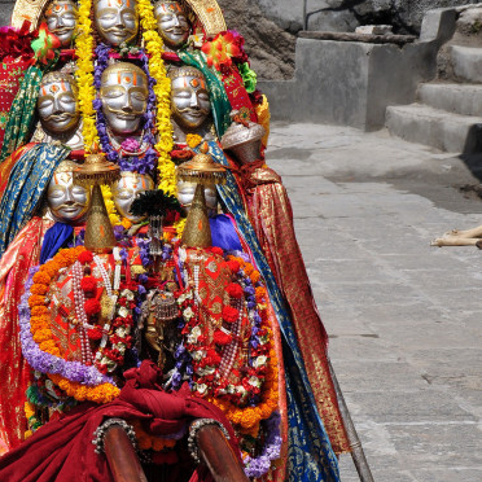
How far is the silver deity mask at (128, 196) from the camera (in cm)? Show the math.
Edge pixels: (144, 174), (122, 218)
Real size ≈ 19.6 cm
Size in the image = √((144 - 122)² + (218 - 174)²) = 49 px
Focal length ≈ 2530 px
Distance from the camera = focal length × real size / size in the image = 2530 × 19.6 / 49 = 1012.0 cm
